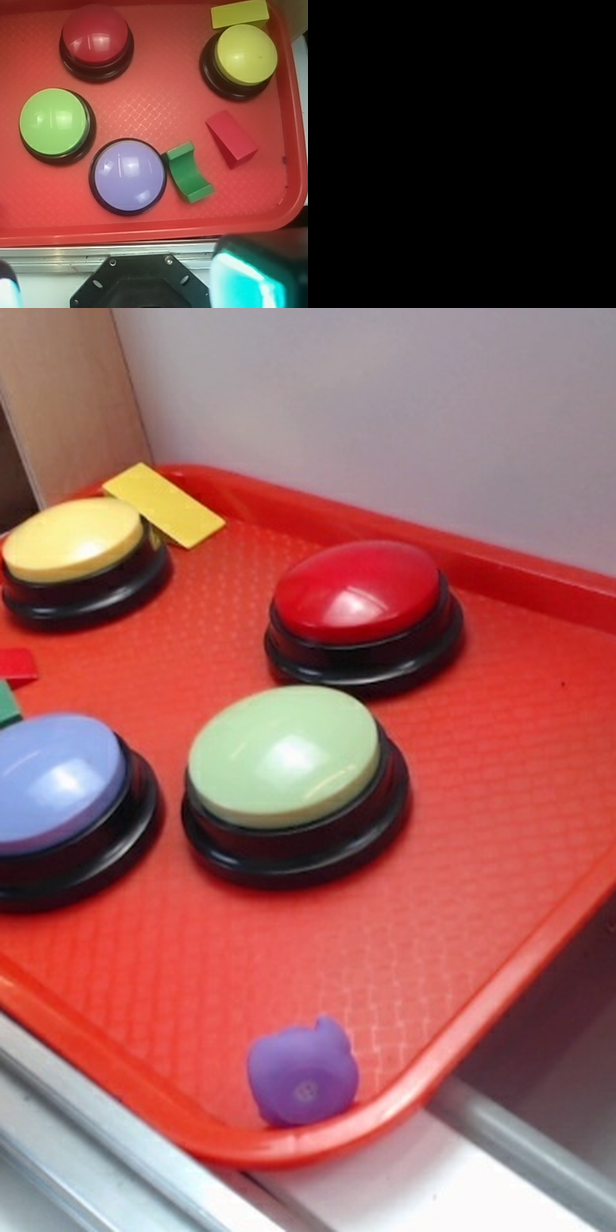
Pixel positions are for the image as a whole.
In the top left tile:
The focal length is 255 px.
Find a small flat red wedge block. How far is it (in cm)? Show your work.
Position in the image: (233, 138)
Edge pixels: (219, 113), (245, 161)
Span in pixels = sqrt((245 - 219)^2 + (161 - 113)^2) = 55 px
Real span: about 6.5 cm
Depth = focal length * real span / span in pixels = 255 * 6.5 / 55 = 30.1 cm
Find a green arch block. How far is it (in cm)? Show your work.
Position in the image: (188, 172)
Edge pixels: (176, 148), (200, 199)
Span in pixels = sqrt((200 - 176)^2 + (199 - 148)^2) = 56 px
Real span: about 6.2 cm
Depth = focal length * real span / span in pixels = 255 * 6.2 / 56 = 28.2 cm
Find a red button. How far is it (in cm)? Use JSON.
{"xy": [97, 36], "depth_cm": 27.3}
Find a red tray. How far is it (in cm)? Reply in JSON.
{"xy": [154, 89], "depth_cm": 30.6}
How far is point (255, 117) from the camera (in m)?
0.302
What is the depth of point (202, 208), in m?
0.304
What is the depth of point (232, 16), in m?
0.286
